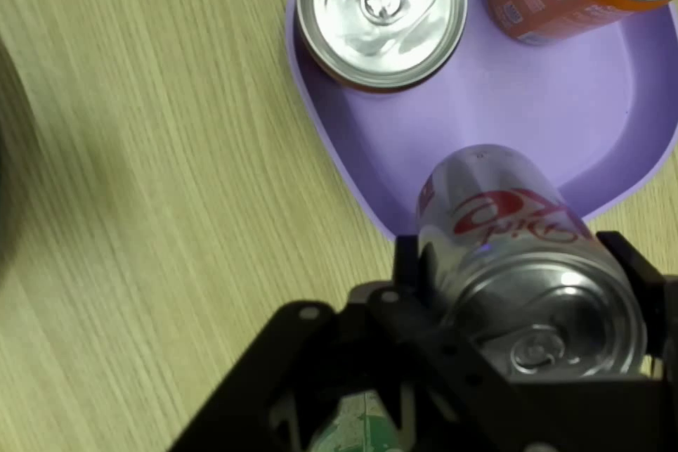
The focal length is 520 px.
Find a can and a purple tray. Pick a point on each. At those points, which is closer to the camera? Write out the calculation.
Can: at (383, 8), depth ≈ 16.5 cm
Purple tray: at (579, 101), depth ≈ 29.0 cm
Compare the depths: 16.5 < 29.0
Closer: can
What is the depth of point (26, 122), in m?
0.26
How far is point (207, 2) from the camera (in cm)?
25.6
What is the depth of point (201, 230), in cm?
27.6
